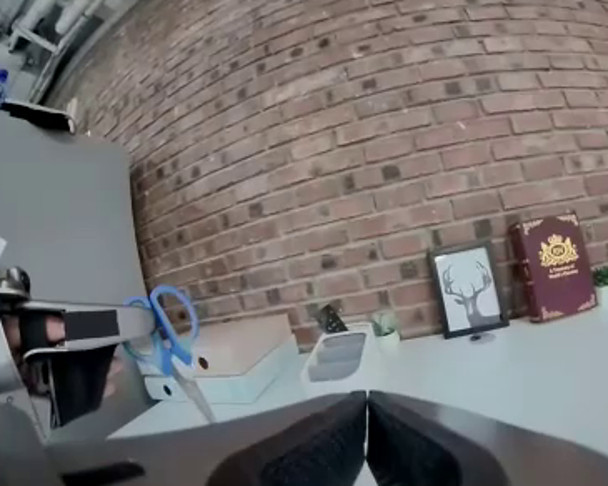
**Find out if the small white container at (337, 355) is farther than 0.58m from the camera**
No

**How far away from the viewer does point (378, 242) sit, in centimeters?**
I'd estimate 57.4cm.

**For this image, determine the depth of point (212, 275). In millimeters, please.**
It's about 762mm away.

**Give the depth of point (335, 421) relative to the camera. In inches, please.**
Looks like 2.9in.

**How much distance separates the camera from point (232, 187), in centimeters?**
About 72.7cm from the camera.

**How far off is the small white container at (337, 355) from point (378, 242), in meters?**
0.289m

